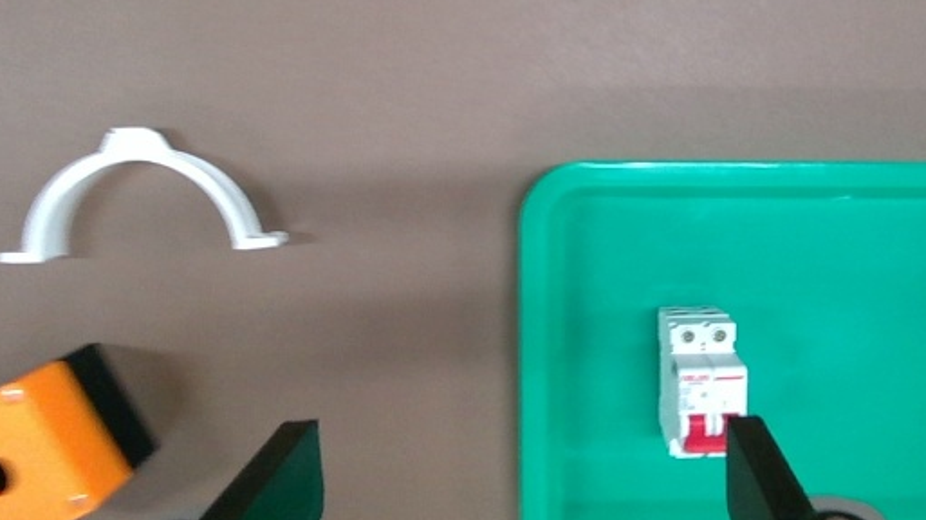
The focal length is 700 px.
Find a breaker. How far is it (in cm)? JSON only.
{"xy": [703, 372], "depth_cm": 35.9}
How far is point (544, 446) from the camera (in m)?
0.399
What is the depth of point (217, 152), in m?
0.399
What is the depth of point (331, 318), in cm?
41.2
